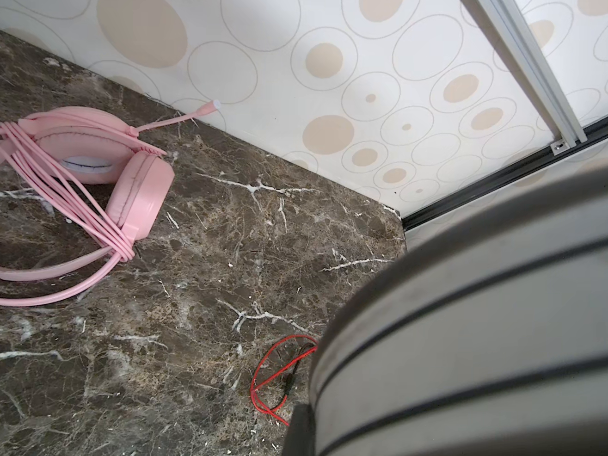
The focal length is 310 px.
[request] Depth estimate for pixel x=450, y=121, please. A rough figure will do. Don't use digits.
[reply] Sixty-one centimetres
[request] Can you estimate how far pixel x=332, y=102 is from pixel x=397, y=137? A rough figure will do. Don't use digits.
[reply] Seventeen centimetres
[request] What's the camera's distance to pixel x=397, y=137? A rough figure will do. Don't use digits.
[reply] Sixty-five centimetres
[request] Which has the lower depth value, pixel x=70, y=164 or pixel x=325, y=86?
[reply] Pixel x=70, y=164
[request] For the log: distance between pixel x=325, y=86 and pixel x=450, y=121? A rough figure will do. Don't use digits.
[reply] Twenty-seven centimetres
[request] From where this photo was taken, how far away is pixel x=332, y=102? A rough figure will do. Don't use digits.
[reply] Fifty-six centimetres
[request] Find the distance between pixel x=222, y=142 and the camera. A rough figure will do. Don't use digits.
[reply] Fifty-eight centimetres
